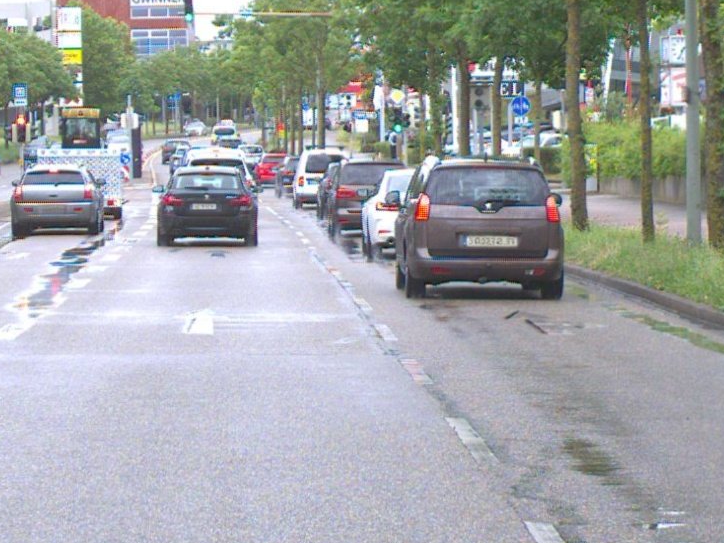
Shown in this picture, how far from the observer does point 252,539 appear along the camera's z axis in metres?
13.9

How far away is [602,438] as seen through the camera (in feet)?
63.4

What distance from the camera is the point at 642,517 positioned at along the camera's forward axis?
15.2 meters

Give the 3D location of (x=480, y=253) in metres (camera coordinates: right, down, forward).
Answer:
(1.31, -0.20, 38.12)

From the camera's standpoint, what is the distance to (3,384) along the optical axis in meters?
23.2

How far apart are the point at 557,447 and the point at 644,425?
1380mm

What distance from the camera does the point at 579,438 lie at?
19316 mm

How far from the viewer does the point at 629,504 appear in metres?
15.7

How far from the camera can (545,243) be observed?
38.0 metres

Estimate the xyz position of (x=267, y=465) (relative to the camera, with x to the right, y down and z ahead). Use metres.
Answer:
(-0.47, 0.97, 17.19)

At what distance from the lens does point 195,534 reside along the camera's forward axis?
556 inches

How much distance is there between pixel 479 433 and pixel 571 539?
502cm

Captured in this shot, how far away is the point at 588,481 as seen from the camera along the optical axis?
16750mm

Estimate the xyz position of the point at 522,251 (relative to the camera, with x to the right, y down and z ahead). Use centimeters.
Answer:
(178, -22, 3820)
